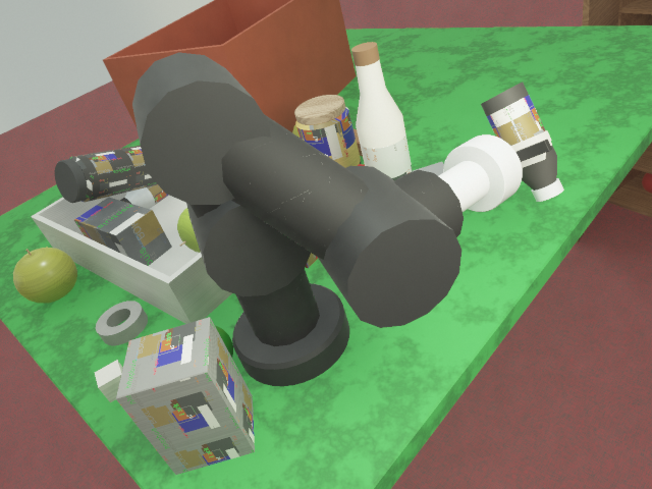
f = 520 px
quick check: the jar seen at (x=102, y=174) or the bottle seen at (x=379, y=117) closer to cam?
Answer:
the bottle
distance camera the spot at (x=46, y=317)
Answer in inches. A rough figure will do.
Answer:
29 inches
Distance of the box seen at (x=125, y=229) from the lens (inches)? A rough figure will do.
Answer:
29 inches
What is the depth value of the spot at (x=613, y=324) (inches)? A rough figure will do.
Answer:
54 inches
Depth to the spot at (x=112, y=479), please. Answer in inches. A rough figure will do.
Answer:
54 inches
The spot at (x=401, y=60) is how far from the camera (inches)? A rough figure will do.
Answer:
48 inches
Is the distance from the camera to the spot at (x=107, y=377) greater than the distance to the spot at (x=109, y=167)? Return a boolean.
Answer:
false
